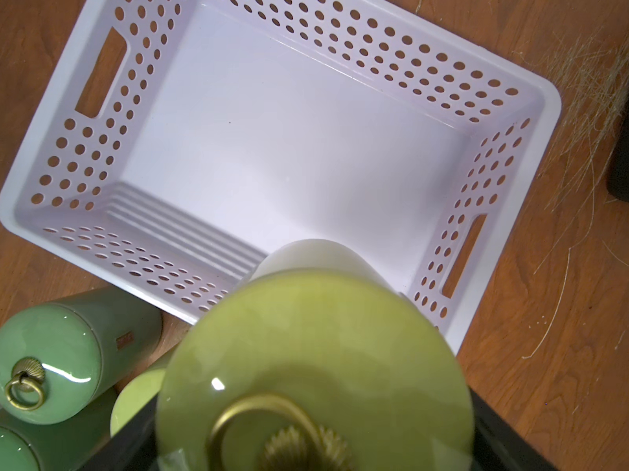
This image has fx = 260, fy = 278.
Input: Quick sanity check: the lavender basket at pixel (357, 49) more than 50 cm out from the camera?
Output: no
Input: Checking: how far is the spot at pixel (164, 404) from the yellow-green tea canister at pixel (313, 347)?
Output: approx. 3.9 cm
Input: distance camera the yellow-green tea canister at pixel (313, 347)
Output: approx. 6.1 cm
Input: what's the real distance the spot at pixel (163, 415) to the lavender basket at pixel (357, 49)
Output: approx. 26.4 cm
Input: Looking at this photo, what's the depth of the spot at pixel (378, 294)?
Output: approx. 6.4 cm
